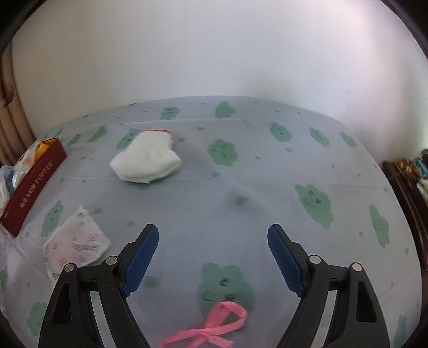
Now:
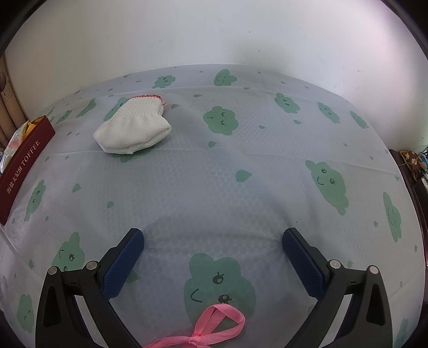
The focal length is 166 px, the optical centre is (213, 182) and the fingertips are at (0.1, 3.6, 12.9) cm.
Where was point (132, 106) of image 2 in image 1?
[145, 140]
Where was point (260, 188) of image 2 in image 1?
[256, 210]
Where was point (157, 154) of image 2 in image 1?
[169, 184]
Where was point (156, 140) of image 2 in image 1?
[169, 172]
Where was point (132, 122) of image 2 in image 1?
[147, 156]
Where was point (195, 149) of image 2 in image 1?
[201, 179]
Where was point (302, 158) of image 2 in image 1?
[292, 182]
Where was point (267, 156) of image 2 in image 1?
[261, 183]
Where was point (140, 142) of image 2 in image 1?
[155, 174]
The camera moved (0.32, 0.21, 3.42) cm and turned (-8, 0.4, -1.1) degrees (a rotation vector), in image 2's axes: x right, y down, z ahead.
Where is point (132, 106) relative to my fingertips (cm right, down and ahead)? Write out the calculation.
Same point in image 1: (145, 140)
Lens distortion: too large to triangulate
Depth ≈ 17.4 cm
Right of the camera ≈ -10.2 cm
Down from the camera ≈ -9.5 cm
From the fingertips = (right, down, depth) - fingertips = (-10.2, -9.5, 17.4) - (0.1, 3.6, 12.9) = (-10.3, -13.1, 4.5) cm
If I closed now, would that point be between the fingertips? no
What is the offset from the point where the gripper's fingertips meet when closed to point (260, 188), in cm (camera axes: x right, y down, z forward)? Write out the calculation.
Same point in image 1: (256, 210)
Lens distortion: small
With the camera's turn undone = (256, 210) rotated by (8, -0.4, 1.1) degrees = (254, 187)
Parallax in x = 254 - 260 = -6 px, too small to triangulate
Depth ≈ 13.6 cm
Right of the camera ≈ 4.0 cm
Down from the camera ≈ 0.6 cm
From the fingertips = (right, down, depth) - fingertips = (4.0, 0.6, 13.6) - (0.1, 3.6, 12.9) = (3.9, -3.0, 0.7) cm
If I closed now, would that point be between the fingertips? no
